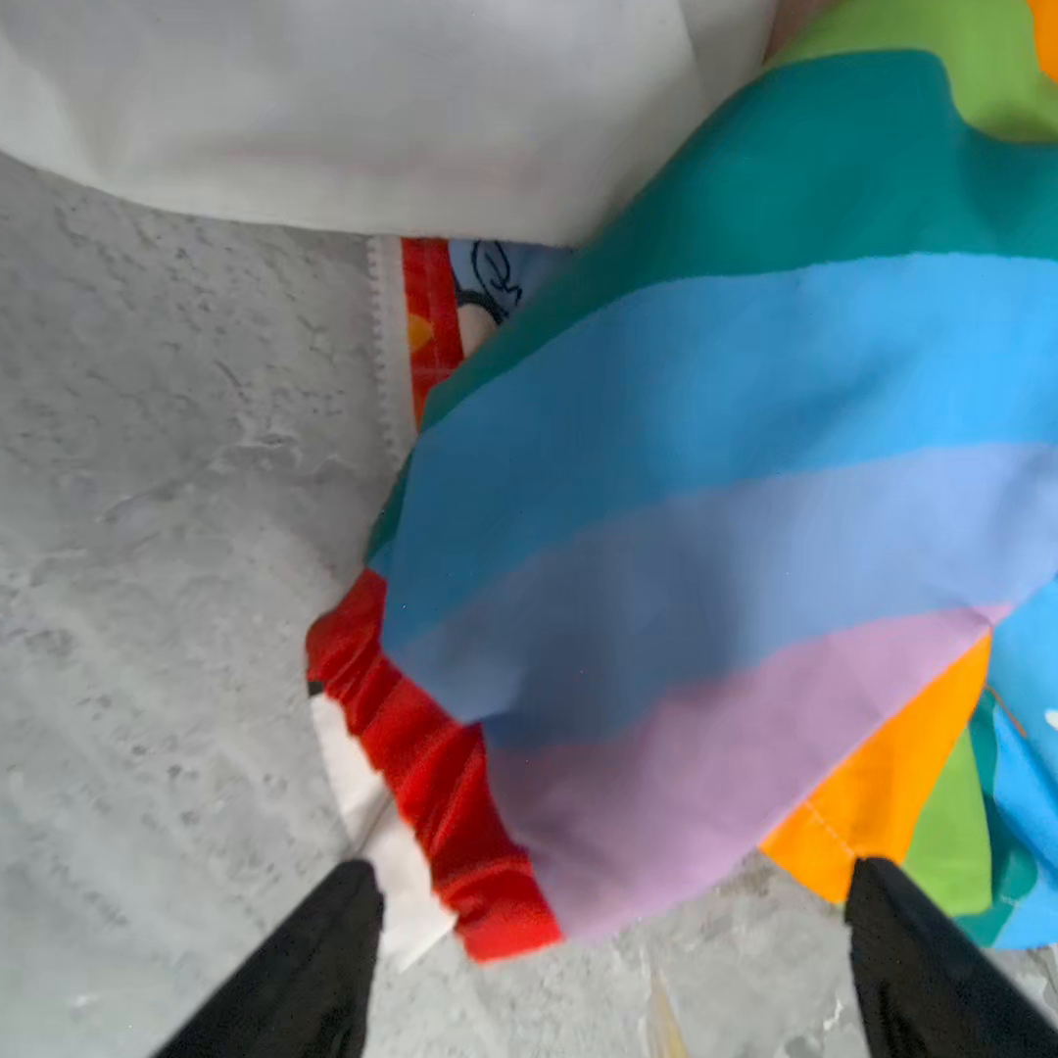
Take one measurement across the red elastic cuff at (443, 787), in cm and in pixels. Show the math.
True size ~ 7.0 cm
Opposite edges: (339, 606), (537, 950)
Apparent size = sqrt((537 - 339)**2 + (950 - 606)**2) = 397 px
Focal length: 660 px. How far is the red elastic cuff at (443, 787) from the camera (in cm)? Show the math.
Distance from the camera = focal length * true size / apparent size = 660 * 7.0 / 397 = 11.6 cm
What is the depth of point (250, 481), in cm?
15.6
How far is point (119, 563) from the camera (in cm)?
14.5
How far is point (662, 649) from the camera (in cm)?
11.4
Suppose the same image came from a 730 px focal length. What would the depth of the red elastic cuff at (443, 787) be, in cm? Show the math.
Distance from the camera = focal length * true size / apparent size = 730 * 7.0 / 397 = 12.9 cm
